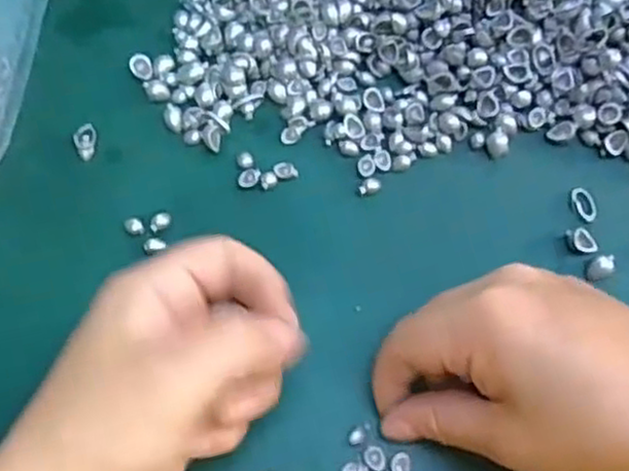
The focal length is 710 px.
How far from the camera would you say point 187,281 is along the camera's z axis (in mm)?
242

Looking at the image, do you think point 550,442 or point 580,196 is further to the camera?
point 580,196

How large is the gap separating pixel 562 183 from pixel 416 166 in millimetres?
68

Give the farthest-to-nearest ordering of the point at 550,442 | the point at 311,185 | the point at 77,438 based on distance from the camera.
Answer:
the point at 311,185
the point at 550,442
the point at 77,438

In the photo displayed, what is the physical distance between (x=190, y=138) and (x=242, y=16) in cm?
6.7

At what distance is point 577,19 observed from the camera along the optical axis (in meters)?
0.34

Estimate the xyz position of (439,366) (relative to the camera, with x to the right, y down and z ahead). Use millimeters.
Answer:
(44, 46, 252)

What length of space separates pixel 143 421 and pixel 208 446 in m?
0.05

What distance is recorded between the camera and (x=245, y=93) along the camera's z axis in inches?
13.44

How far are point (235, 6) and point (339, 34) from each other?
54 millimetres

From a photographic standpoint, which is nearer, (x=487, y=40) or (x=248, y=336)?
(x=248, y=336)

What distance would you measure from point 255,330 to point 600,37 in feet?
0.76

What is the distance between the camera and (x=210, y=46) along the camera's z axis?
13.80 inches

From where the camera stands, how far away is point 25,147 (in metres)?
0.34

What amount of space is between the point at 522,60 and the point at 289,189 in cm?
12.8

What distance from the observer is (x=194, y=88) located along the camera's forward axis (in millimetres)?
344

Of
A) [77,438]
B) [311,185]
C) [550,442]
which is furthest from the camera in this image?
[311,185]

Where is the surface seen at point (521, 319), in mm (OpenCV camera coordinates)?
(67, 27, 233)

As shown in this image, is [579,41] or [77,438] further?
[579,41]

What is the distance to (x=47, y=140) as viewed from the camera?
33.9cm

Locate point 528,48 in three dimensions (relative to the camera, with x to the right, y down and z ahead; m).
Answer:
(0.102, -0.089, 0.342)

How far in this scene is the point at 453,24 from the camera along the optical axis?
1.150 feet

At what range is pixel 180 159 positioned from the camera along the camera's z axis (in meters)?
0.34
